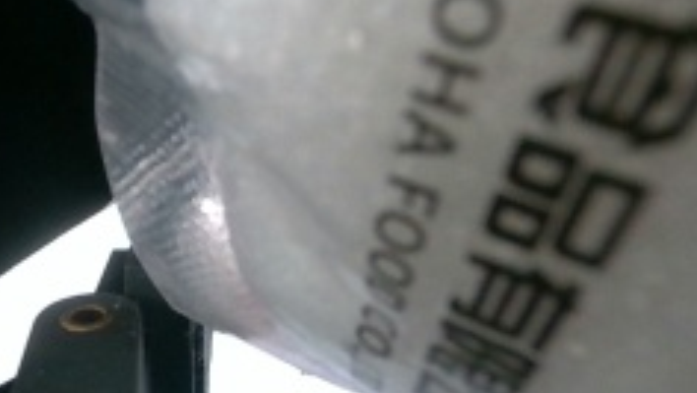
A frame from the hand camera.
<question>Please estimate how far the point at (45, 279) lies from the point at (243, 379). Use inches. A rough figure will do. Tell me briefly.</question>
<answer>As the crow flies, the point at (45, 279) to the point at (243, 379) is 6 in.</answer>
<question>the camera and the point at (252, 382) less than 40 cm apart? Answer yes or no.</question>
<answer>Yes</answer>
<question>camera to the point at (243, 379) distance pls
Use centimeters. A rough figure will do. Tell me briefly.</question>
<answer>The point at (243, 379) appears at a camera distance of 28 cm.</answer>
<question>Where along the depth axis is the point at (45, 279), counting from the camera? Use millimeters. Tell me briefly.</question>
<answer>The point at (45, 279) sits 347 mm from the camera.</answer>
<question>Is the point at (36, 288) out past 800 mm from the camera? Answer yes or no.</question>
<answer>No</answer>
